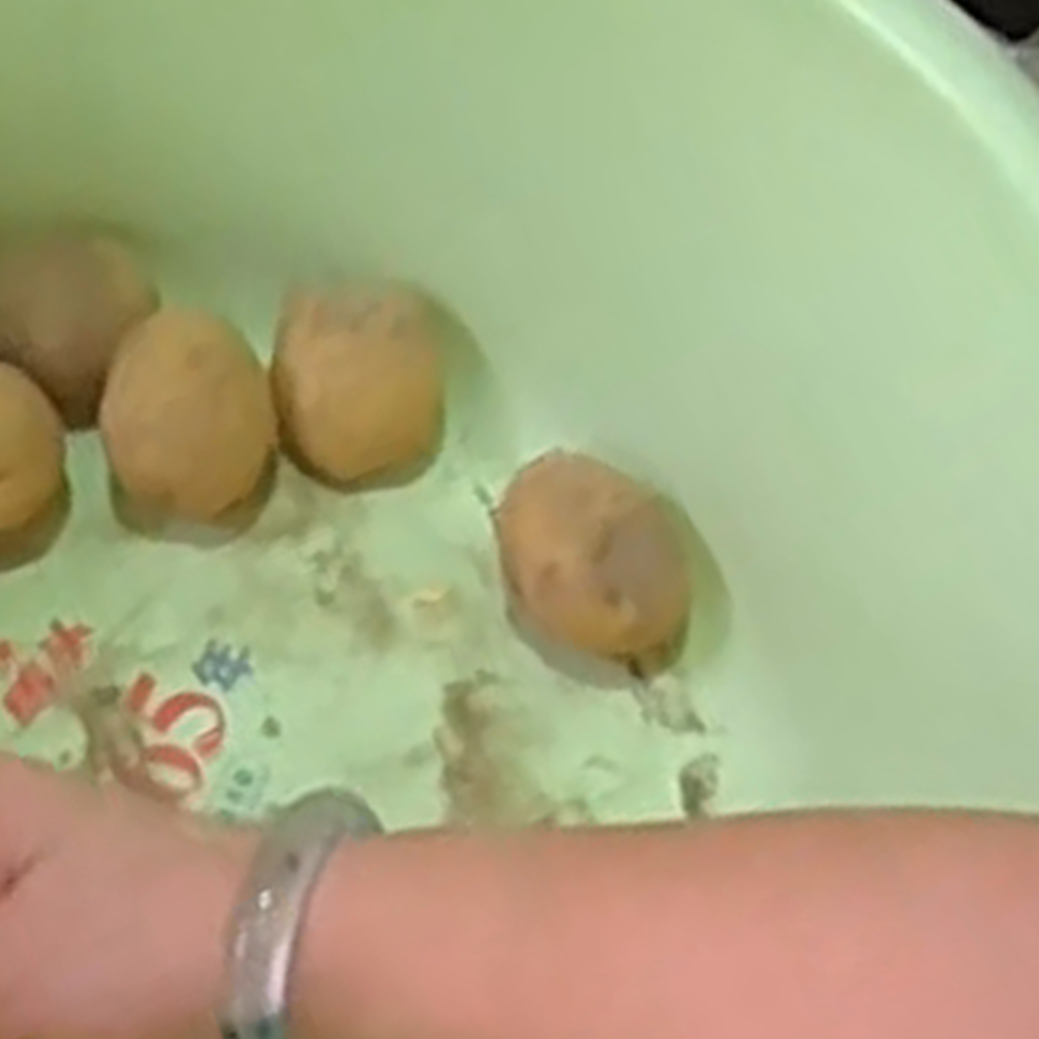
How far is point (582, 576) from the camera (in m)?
0.656
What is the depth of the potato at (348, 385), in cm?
70.9
